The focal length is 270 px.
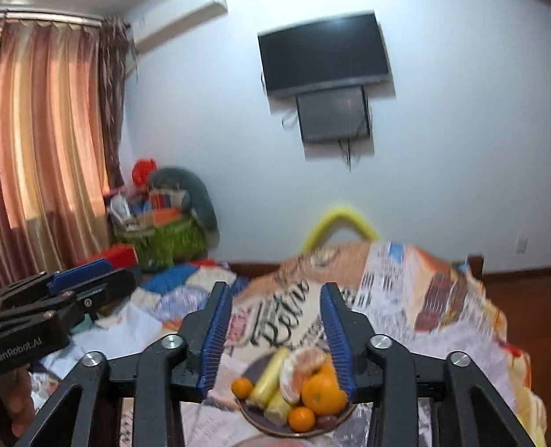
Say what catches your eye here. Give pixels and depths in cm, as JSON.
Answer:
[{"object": "large orange", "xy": [322, 393], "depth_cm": 31.0}]

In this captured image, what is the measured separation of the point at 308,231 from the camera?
1.736 meters

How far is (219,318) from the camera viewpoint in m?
0.093

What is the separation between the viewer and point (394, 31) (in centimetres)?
117.4

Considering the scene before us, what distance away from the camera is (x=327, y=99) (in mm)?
1383

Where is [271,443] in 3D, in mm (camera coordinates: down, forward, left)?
(296, 280, 4)

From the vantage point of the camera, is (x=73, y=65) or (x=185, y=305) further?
(x=73, y=65)

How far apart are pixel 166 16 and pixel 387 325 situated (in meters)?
2.258

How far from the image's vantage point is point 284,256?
184.5 cm

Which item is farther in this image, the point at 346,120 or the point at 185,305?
the point at 346,120

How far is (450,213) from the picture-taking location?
1.381 meters

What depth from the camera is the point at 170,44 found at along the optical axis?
1679 mm

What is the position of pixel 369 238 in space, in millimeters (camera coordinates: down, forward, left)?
(89, 1585, -570)

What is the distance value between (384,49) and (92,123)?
2.079m

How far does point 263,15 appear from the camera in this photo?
1.398 metres

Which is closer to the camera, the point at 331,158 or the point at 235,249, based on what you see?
the point at 331,158

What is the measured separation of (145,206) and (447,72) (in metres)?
2.110

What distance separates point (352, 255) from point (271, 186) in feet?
3.389
